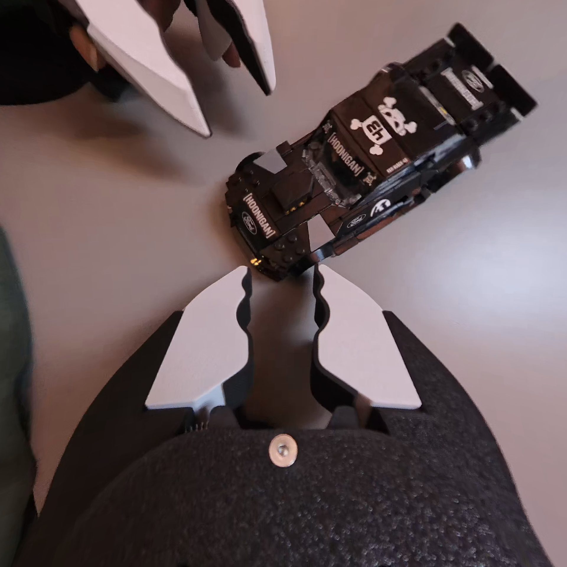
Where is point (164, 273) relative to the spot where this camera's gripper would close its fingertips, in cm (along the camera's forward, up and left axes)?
(2.3, -0.1, 8.3)

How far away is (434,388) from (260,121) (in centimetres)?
19.0

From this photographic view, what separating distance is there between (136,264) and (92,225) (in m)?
0.049

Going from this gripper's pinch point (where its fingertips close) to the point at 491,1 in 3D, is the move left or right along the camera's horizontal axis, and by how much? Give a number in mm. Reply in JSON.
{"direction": "right", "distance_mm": 140}

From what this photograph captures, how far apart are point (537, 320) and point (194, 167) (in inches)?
9.39

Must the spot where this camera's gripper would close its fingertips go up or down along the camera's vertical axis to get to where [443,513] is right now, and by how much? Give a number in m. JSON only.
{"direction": "down", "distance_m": 0.048}

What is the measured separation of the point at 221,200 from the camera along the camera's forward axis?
169 millimetres

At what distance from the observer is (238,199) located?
0.140 meters

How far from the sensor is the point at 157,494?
4.3 centimetres

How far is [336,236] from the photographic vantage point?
0.130 meters

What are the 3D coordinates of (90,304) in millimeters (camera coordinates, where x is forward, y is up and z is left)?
(171, -15, 139)

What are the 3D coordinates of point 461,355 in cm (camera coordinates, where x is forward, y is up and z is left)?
(13.9, -4.2, -10.4)

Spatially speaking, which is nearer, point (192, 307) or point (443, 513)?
point (443, 513)

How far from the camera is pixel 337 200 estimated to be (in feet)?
0.419

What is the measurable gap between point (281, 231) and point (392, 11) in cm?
18.6

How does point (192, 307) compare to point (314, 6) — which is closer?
point (192, 307)

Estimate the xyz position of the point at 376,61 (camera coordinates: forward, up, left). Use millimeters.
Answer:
(166, 155, -65)

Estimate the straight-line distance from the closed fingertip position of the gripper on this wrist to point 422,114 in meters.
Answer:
0.104

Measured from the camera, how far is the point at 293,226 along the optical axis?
13.0cm

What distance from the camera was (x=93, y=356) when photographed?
167 mm

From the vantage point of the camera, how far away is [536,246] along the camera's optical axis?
140mm

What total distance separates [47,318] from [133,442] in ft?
0.604

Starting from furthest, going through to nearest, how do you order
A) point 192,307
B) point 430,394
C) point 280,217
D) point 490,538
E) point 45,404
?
point 45,404, point 280,217, point 192,307, point 430,394, point 490,538

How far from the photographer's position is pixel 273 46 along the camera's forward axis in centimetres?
17.7

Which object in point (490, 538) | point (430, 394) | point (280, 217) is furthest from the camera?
point (280, 217)

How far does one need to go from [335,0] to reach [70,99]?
0.221 m

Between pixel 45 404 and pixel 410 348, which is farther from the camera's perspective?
pixel 45 404
